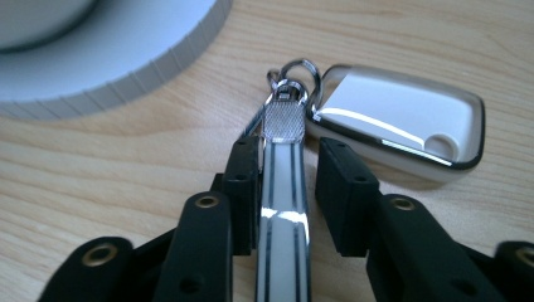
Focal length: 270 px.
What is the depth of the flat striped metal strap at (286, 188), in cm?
8.2
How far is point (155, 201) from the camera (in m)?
0.11
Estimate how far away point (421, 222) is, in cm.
6.2
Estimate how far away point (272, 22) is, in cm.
14.8
